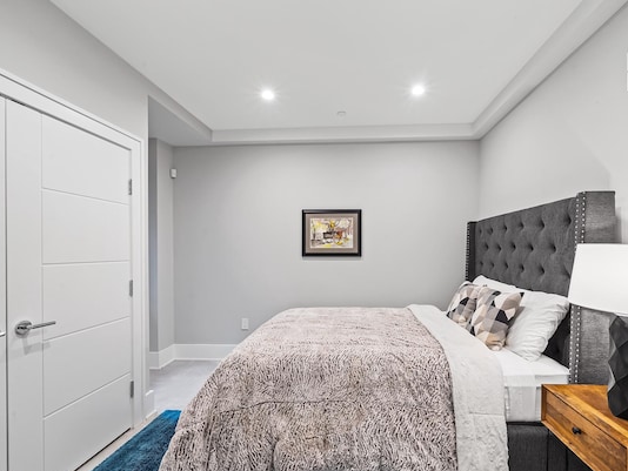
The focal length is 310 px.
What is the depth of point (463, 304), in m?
2.455
